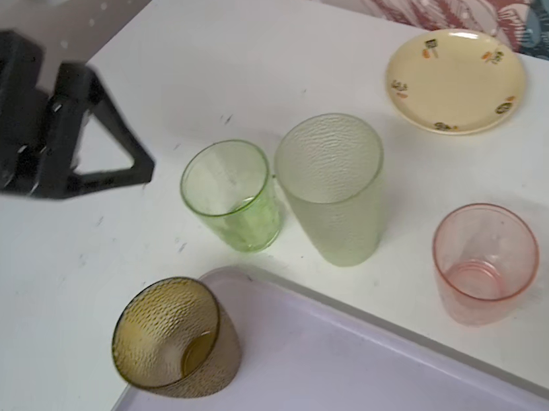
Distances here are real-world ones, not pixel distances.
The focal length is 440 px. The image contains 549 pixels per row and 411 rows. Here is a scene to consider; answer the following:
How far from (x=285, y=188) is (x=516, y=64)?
1.009 feet

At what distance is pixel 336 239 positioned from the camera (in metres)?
0.35

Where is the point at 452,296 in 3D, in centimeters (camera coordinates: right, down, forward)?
(12.6, 6.0, 29.4)

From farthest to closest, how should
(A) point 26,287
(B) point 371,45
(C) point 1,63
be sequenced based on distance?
(B) point 371,45 > (A) point 26,287 > (C) point 1,63

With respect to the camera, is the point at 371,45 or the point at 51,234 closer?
the point at 51,234

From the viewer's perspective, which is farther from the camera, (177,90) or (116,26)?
(116,26)

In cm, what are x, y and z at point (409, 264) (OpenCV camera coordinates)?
(12.3, 4.9, 38.2)

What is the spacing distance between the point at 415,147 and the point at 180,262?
25.6cm

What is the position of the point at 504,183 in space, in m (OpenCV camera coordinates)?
(0.224, -0.021, 0.397)

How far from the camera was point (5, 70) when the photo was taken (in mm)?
228

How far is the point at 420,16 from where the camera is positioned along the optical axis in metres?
0.55

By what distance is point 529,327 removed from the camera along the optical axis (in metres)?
0.32

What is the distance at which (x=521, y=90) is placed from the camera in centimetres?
43.1

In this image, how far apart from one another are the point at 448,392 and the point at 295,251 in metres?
0.18

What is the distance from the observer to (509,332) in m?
0.33

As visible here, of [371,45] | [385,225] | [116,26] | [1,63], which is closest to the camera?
[1,63]

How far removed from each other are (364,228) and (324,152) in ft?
0.21

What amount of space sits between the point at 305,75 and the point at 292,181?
23.0 cm

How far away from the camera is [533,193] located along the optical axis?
383 mm

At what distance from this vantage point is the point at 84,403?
397 millimetres

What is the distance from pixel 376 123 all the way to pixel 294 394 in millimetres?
272

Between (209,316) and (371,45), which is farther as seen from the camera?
(371,45)

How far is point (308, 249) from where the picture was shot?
41.8cm
